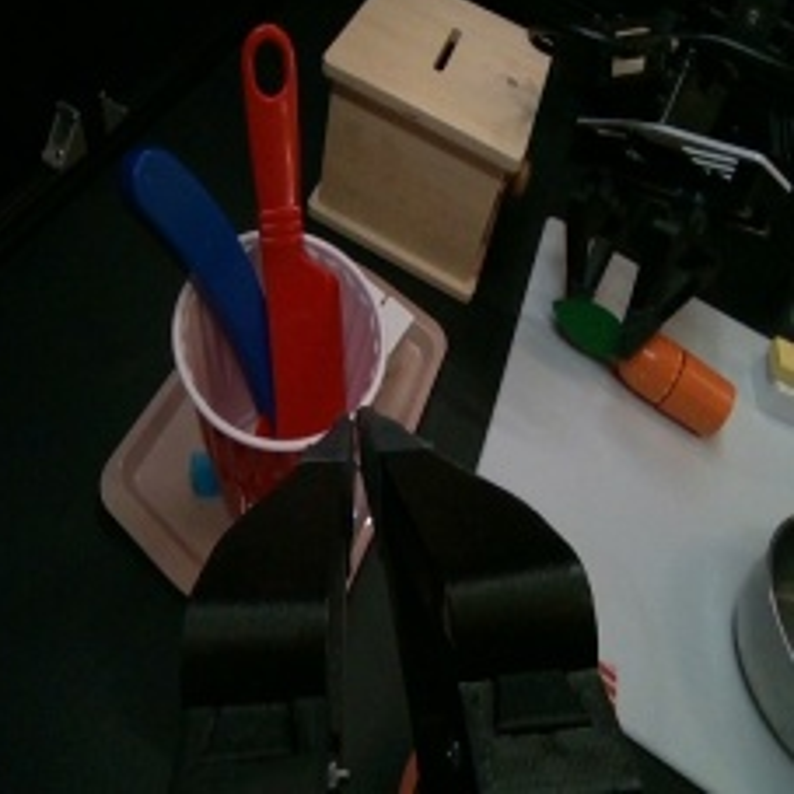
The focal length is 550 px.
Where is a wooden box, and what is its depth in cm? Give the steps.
Location: (435, 96)
Opposite edges: (332, 94), (520, 170)
Apparent span = sqrt((520 - 332)^2 + (170 - 94)^2) = 203 px
True span ≈ 14.1 cm
Distance = focal length * true span / apparent span = 550 * 14.1 / 203 = 38.2 cm
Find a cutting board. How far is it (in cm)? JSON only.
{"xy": [669, 526], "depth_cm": 37.0}
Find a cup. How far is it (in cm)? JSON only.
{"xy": [250, 466], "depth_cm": 23.9}
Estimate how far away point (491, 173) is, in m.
0.383
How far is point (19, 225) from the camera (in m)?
0.402
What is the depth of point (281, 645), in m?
0.070
